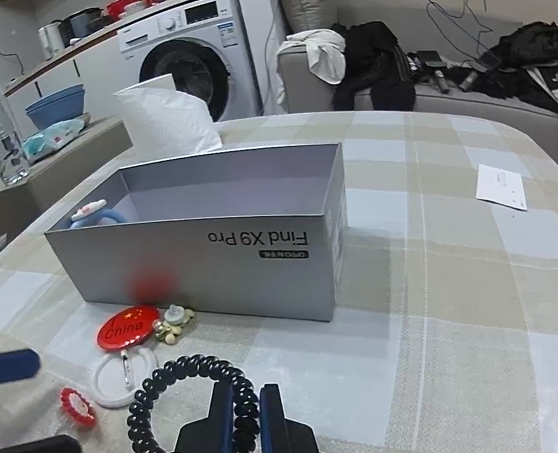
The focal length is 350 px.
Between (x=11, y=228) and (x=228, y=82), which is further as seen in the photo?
(x=228, y=82)

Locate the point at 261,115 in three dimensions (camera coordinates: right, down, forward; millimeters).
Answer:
(-70, -500, 1499)

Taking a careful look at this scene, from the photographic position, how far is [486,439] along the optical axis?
105mm

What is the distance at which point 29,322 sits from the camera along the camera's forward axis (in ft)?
0.70

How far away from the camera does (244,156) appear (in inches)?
9.38

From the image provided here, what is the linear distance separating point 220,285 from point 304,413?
0.08 metres

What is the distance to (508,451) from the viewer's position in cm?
9.7

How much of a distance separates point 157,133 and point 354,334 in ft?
1.33

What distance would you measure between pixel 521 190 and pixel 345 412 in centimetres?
27.6

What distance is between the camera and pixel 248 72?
1.39 metres

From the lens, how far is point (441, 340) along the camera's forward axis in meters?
0.15

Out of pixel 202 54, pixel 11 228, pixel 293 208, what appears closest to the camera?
pixel 293 208

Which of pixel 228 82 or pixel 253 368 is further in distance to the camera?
pixel 228 82

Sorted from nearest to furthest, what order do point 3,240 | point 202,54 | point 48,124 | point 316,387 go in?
point 316,387 < point 3,240 < point 48,124 < point 202,54

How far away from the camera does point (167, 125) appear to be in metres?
0.46

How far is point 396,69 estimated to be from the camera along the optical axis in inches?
47.02

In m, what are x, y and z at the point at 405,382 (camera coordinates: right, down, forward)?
(0.058, 0.066, 0.137)

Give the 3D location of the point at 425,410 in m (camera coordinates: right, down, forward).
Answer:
(0.064, 0.074, 0.123)

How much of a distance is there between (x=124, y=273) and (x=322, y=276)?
0.12 meters

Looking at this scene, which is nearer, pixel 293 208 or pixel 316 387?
pixel 316 387

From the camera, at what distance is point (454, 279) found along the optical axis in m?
0.19

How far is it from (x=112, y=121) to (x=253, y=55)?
0.87 meters

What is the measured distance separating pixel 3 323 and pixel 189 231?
0.21 meters
